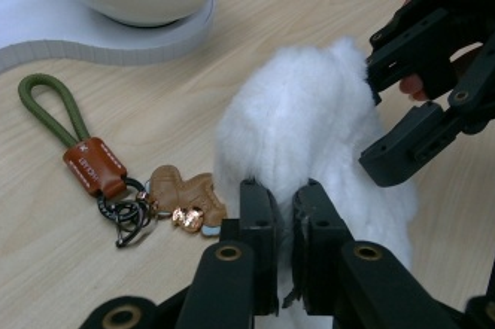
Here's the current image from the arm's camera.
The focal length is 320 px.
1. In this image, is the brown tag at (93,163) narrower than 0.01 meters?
No
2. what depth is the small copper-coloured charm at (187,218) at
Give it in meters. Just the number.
0.196
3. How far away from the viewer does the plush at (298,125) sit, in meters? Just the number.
0.120
